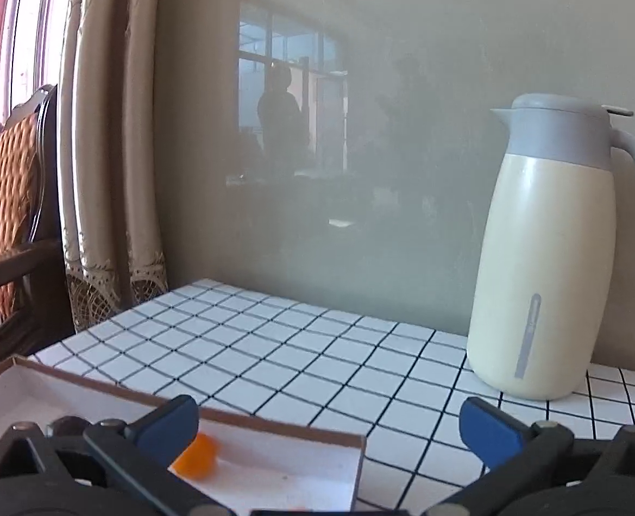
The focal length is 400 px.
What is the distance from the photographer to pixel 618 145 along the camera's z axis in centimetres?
27.5

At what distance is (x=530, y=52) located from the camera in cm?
36.9

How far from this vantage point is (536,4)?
349 mm

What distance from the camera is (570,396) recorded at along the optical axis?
1.065 ft

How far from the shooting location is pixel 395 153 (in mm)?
479

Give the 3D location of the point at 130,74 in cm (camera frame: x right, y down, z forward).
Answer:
(-30.2, -30.6, 55.9)

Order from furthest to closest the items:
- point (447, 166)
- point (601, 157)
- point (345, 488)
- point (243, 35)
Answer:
point (243, 35) → point (447, 166) → point (601, 157) → point (345, 488)

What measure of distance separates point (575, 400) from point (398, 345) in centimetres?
20.4

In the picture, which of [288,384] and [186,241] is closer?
[288,384]

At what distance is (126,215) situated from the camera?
62.0cm

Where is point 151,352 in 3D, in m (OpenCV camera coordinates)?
(-0.186, 0.101, 0.416)

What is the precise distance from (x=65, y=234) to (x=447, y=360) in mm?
634

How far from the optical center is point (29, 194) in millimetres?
675

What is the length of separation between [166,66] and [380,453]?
27.20 inches

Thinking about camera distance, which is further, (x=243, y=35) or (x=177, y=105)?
(x=177, y=105)

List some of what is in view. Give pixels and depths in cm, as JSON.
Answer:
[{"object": "cream jug", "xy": [549, 261], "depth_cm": 29.5}, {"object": "checked tablecloth", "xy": [296, 353], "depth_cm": 42.5}, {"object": "white tray", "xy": [296, 473], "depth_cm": 23.9}]

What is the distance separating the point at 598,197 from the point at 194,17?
2.147 feet

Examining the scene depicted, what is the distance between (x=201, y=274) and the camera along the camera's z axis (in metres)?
0.683
